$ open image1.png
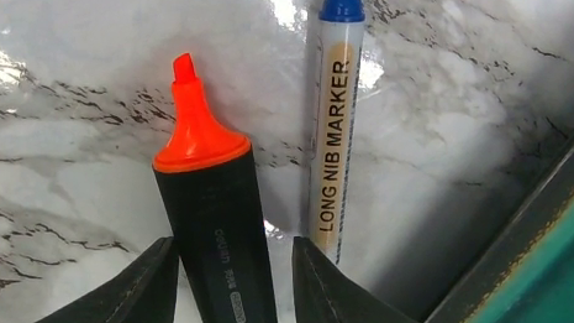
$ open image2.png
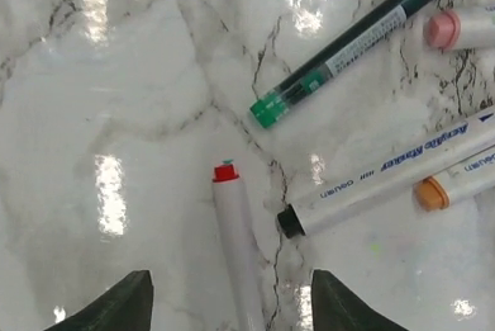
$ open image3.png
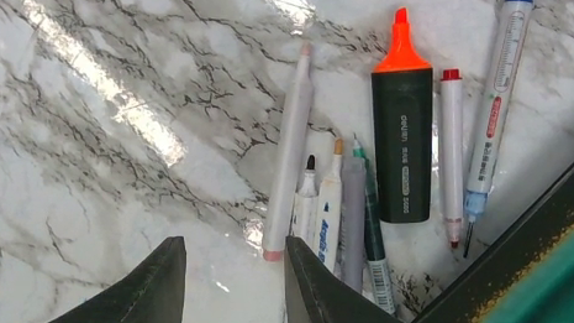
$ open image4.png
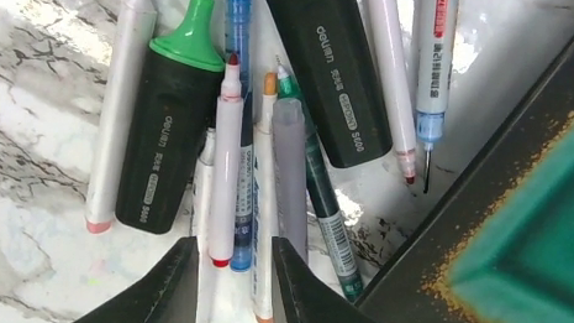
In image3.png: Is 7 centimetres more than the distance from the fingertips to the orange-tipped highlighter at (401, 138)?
No
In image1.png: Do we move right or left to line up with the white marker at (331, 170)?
Right for the white marker at (331, 170).
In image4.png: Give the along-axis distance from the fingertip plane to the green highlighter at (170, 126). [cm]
4.6 centimetres forward.
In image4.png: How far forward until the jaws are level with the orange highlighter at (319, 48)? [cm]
It's 5.4 centimetres.
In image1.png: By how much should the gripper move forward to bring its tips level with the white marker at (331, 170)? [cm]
The white marker at (331, 170): 1.3 centimetres.
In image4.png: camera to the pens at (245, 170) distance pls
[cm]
Roughly 18.6 centimetres from the viewpoint.
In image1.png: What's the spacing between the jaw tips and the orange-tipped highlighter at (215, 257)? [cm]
It measures 0.9 centimetres.
